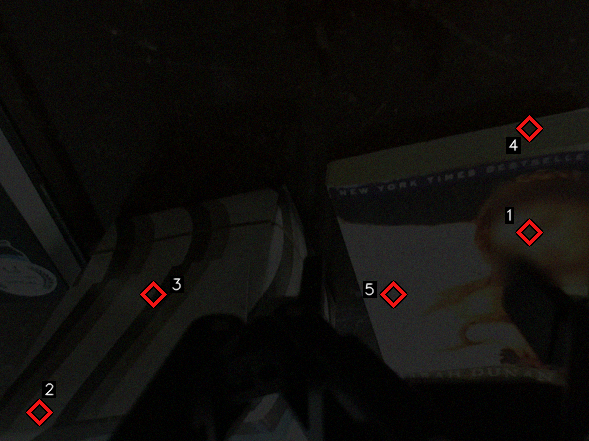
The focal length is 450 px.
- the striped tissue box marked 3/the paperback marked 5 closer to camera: The striped tissue box.
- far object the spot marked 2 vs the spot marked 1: The spot marked 1.
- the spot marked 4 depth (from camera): 21.0 cm.
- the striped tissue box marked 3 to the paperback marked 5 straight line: 13.6 cm.
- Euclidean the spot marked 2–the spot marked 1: 23.6 cm.
